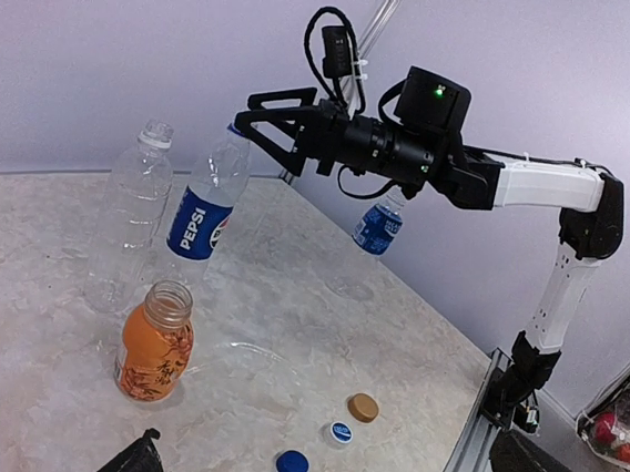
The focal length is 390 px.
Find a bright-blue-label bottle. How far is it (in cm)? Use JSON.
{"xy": [377, 228], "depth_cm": 63.5}
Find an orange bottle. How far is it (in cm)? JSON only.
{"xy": [154, 346], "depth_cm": 29.2}
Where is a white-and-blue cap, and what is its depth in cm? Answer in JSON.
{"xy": [341, 433], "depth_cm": 40.8}
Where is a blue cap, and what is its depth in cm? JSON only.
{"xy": [292, 464], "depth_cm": 34.7}
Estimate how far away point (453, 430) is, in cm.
53.4
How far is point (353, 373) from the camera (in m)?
0.53
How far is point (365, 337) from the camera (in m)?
0.62
